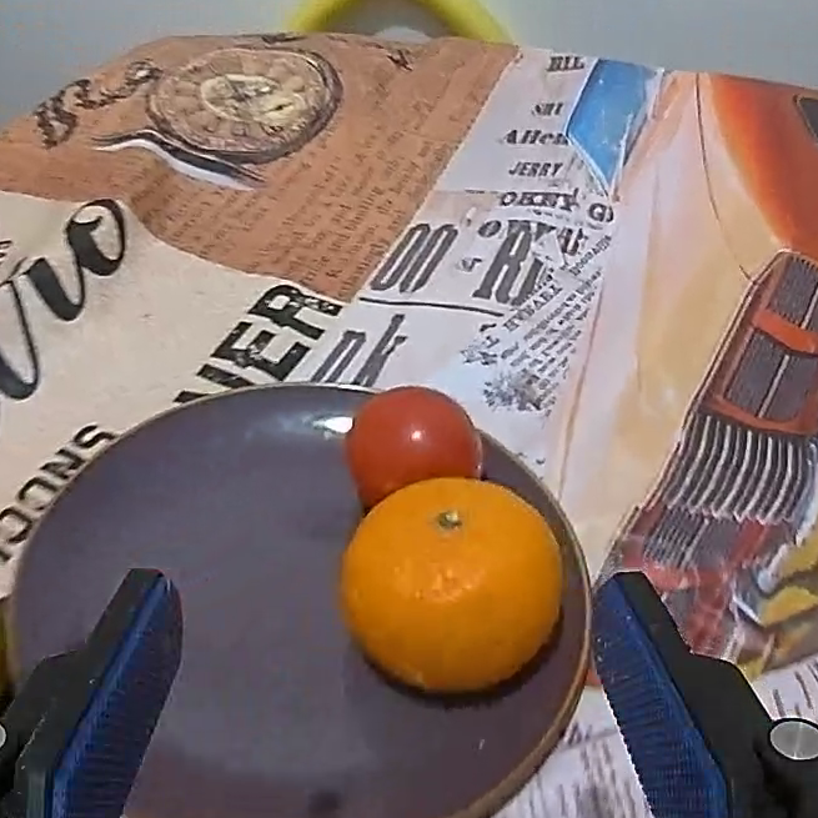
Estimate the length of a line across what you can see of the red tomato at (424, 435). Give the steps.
Actual size ≈ 4.5 cm
Opposite edges: (346, 460), (471, 421)
Size in pixels = √((471 - 346)² + (460 - 421)²) = 131 px
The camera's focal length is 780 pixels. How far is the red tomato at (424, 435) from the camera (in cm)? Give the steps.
Depth = focal length × actual size / size in pixels = 780 × 4.5 / 131 = 26.8 cm
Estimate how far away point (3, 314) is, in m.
0.353
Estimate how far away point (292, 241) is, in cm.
41.4
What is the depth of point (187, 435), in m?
0.300
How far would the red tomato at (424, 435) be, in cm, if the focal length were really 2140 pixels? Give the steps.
Depth = focal length × actual size / size in pixels = 2140 × 4.5 / 131 = 73.5 cm
